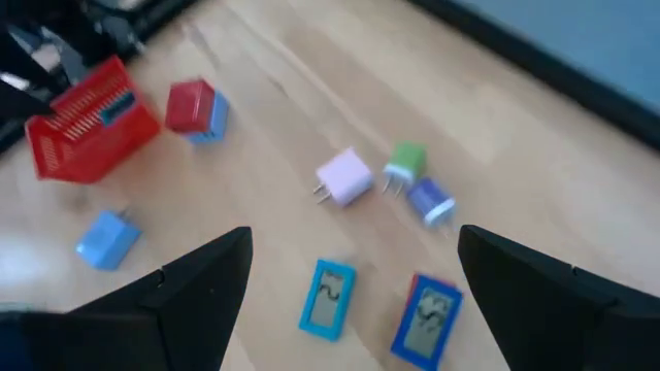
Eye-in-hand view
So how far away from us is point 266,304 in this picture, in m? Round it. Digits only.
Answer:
0.32
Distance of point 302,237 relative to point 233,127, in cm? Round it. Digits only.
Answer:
17
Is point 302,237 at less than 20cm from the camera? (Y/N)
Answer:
N.
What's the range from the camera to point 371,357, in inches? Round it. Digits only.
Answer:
11
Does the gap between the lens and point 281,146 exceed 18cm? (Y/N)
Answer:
Y.
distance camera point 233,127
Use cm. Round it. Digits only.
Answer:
42
